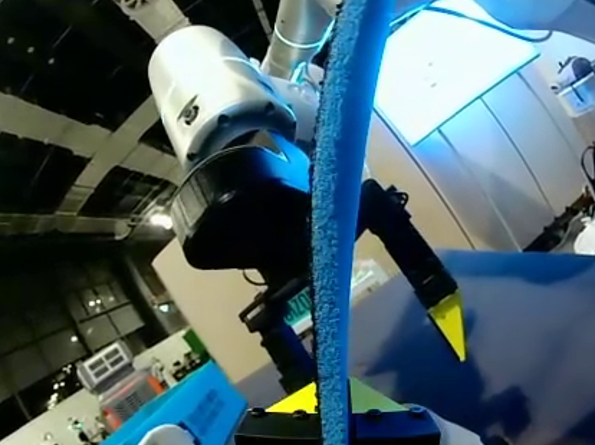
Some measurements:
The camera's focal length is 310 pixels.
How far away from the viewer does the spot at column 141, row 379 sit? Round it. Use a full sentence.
In camera coordinates, the spot at column 141, row 379 has a depth of 2.5 m.
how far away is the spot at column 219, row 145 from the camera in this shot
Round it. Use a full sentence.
Along the camera's viewing axis, the spot at column 219, row 145 is 0.2 m out.
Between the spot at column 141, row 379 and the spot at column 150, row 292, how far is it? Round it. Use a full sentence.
The spot at column 150, row 292 and the spot at column 141, row 379 sit about 4.7 m from each other.
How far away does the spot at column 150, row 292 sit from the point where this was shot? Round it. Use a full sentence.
The spot at column 150, row 292 sits 6.8 m from the camera.
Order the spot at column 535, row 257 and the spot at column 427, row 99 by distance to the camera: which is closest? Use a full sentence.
In the depth comparison of the spot at column 535, row 257 and the spot at column 427, row 99, the closer one is the spot at column 535, row 257.
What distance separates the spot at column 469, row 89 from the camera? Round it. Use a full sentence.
The z-distance from the camera to the spot at column 469, row 89 is 1.4 m.
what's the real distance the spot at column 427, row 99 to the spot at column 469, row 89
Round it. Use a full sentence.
In the real scene, the spot at column 427, row 99 and the spot at column 469, row 89 are separated by 0.3 m, point to point.
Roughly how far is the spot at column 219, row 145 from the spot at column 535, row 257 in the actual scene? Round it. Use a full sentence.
The segment joining the spot at column 219, row 145 and the spot at column 535, row 257 has a length of 0.4 m.
